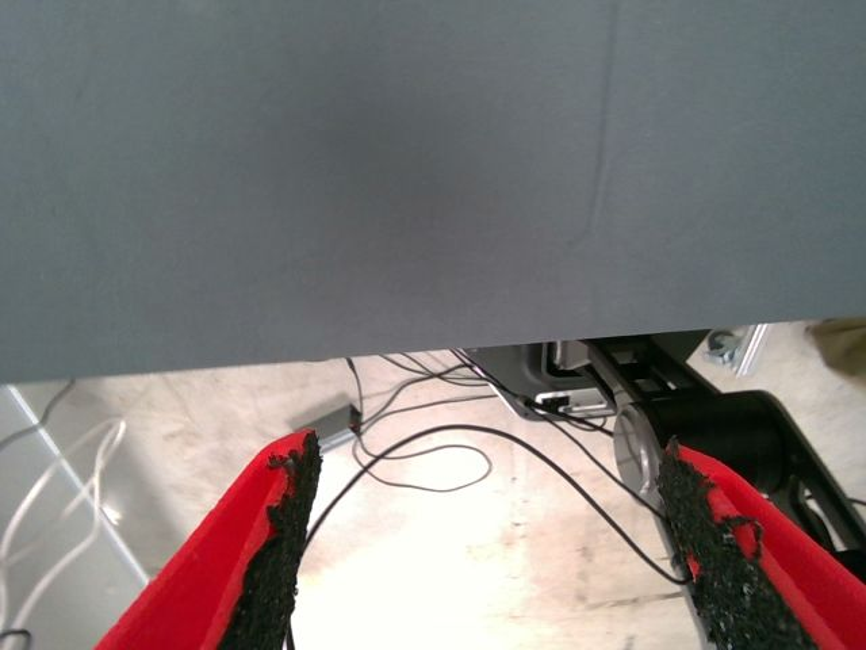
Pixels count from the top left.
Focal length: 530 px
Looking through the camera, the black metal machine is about 61.9 centimetres away.
